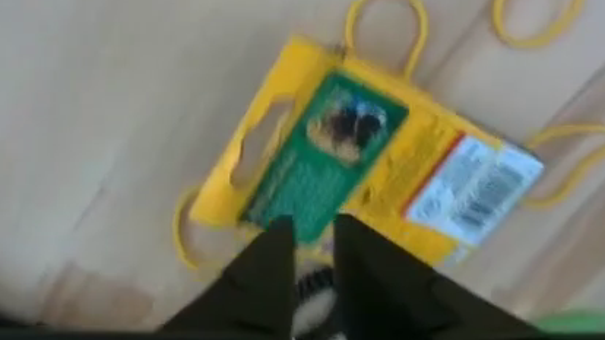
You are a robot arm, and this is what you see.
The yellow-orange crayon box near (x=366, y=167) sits 15.5 centimeters from the camera.
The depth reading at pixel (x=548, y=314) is 23.3 centimeters.
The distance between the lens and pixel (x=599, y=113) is 18.4 centimeters.
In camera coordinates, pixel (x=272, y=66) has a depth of 14.8 centimeters.
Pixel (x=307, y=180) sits 15.4 centimeters from the camera.
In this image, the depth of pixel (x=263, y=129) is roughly 15.2 centimeters.
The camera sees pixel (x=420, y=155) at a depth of 15.7 centimeters.
